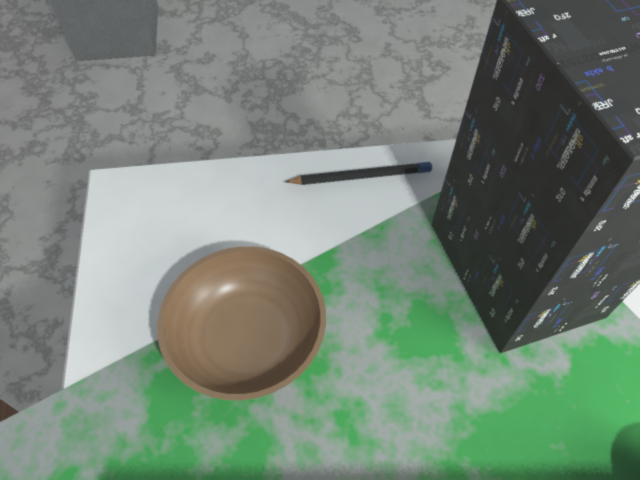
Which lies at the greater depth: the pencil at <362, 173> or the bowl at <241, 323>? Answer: the pencil
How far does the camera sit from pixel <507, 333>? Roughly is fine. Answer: approximately 0.30 meters
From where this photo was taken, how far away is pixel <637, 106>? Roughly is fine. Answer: approximately 0.20 meters
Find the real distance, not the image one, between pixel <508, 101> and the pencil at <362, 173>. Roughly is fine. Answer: approximately 0.15 meters
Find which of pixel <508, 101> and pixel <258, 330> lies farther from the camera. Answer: pixel <258, 330>
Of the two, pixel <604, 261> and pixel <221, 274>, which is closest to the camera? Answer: pixel <604, 261>
